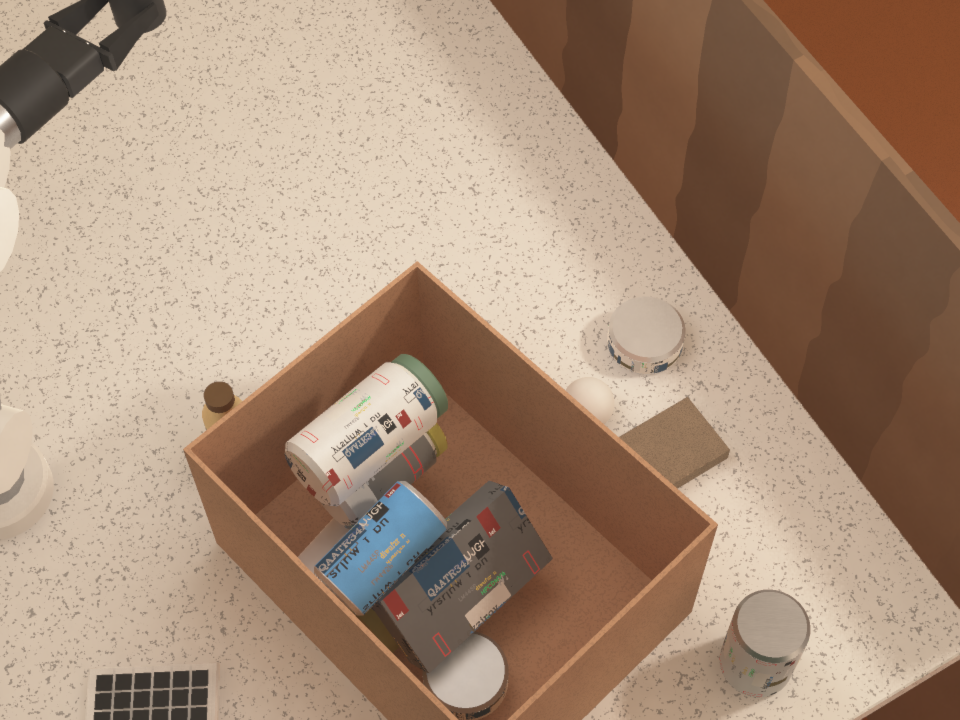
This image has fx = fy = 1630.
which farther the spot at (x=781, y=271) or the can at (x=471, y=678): the spot at (x=781, y=271)
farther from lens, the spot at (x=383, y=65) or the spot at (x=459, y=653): the spot at (x=383, y=65)
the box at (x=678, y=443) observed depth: 1.7 meters
